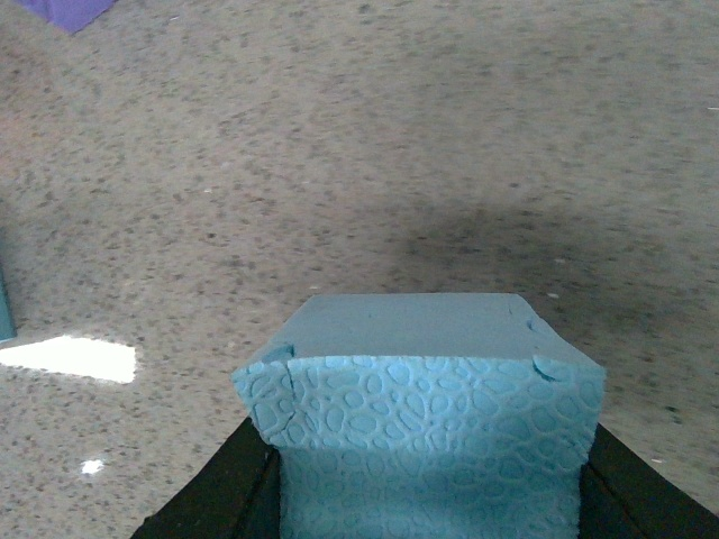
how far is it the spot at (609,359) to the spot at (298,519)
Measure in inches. 5.3 in
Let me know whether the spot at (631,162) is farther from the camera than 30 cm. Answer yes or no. No
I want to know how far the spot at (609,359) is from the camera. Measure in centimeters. 16.2 cm
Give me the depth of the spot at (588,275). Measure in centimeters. 16.3 cm
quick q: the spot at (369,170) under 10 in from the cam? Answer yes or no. Yes
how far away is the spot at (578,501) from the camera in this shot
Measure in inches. 2.8 in
